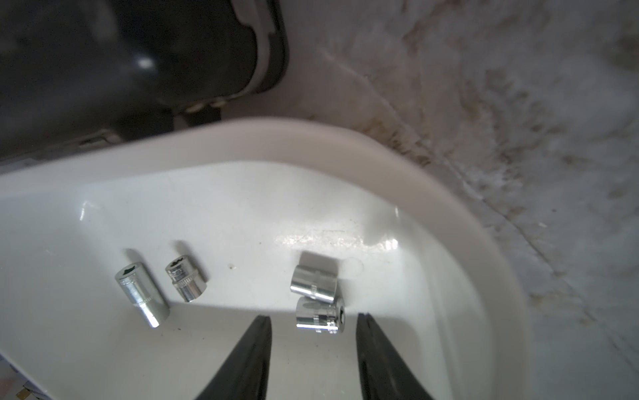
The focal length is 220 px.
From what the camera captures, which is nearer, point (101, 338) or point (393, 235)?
point (393, 235)

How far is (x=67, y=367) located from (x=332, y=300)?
18.7cm

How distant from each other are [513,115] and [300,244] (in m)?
0.104

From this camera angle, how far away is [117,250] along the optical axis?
0.170 meters

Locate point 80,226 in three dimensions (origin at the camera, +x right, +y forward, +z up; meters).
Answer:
(-0.164, 0.157, -0.018)

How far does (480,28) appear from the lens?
72mm

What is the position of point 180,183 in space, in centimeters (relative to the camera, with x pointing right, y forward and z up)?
(-7.4, 12.5, 0.8)

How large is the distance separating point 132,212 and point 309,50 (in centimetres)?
14.6

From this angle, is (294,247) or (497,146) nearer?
(497,146)

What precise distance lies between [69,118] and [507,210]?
0.474 ft

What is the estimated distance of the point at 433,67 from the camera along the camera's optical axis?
0.260 ft

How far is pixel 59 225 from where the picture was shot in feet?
0.484

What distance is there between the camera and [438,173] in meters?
0.093

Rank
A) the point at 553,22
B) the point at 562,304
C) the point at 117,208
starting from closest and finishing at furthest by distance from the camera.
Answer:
the point at 553,22
the point at 562,304
the point at 117,208

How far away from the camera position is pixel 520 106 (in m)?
0.078

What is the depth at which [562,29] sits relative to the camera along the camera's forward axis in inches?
2.67

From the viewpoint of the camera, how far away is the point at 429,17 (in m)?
0.074
